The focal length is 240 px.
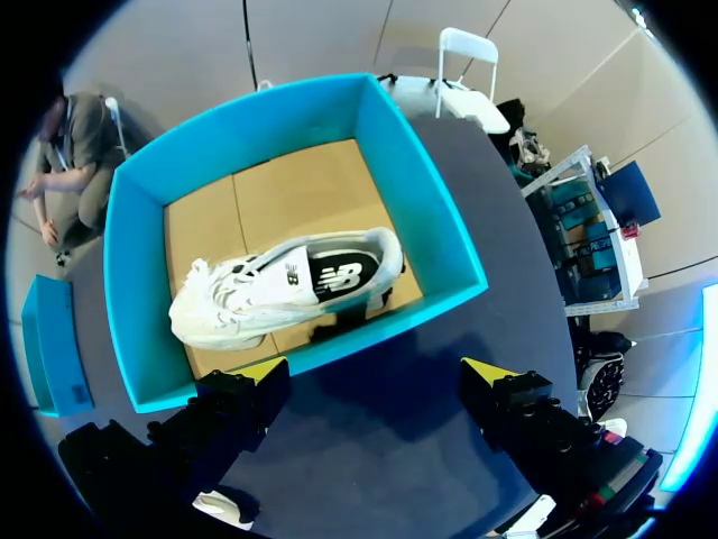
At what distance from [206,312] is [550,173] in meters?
1.459

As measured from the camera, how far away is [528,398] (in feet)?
0.201

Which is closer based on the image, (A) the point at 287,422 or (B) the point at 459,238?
(B) the point at 459,238

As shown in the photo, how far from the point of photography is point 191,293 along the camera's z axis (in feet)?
0.664

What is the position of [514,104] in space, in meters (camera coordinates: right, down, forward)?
(0.926, -1.135, 1.053)

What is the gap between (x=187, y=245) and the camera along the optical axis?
269 mm

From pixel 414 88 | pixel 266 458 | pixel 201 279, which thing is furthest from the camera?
pixel 414 88

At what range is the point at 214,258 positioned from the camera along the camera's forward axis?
27.7 centimetres

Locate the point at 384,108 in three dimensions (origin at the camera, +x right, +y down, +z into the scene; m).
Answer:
(0.011, -0.199, 0.230)

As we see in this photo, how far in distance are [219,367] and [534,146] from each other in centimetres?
200.8

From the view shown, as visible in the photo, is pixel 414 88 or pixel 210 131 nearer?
pixel 210 131

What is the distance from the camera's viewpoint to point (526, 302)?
1.206 feet

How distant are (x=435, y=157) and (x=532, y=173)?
144.4 centimetres

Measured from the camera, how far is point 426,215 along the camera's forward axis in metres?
0.244

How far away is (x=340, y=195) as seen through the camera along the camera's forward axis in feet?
1.079

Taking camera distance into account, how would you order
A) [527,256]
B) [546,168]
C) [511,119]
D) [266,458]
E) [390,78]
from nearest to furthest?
[266,458], [527,256], [511,119], [546,168], [390,78]

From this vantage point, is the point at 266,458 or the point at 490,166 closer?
the point at 266,458

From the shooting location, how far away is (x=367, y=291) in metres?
0.213

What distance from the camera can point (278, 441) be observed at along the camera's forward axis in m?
0.254

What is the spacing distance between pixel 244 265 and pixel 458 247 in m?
0.205

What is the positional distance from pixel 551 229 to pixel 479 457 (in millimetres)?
1237

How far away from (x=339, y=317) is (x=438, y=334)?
142 mm

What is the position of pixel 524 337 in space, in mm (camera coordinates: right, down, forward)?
(270, 110, 355)
